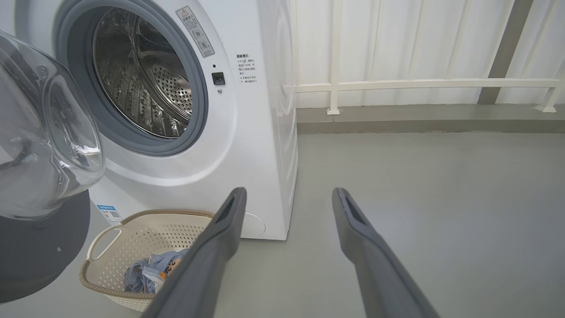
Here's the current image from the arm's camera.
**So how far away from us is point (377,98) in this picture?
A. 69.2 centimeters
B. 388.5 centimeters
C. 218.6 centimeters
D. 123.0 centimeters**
D. 123.0 centimeters

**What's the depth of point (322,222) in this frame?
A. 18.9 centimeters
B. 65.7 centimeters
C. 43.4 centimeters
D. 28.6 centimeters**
B. 65.7 centimeters

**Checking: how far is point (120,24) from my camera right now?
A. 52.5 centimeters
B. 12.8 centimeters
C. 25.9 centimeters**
A. 52.5 centimeters

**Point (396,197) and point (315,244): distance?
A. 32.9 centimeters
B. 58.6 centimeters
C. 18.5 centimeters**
A. 32.9 centimeters

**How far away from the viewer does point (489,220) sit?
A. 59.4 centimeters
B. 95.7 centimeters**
A. 59.4 centimeters

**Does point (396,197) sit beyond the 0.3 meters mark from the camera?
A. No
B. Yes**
B. Yes

